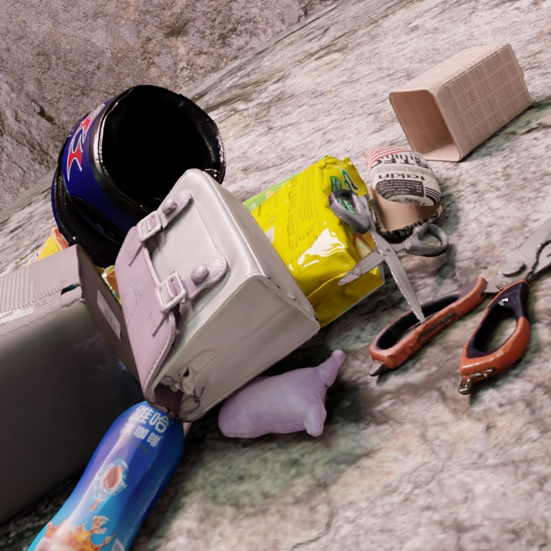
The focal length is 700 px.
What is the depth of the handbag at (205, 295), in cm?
60.3
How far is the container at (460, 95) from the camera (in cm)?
78.2
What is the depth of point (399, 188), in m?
0.69
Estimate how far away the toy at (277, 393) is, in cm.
54.2
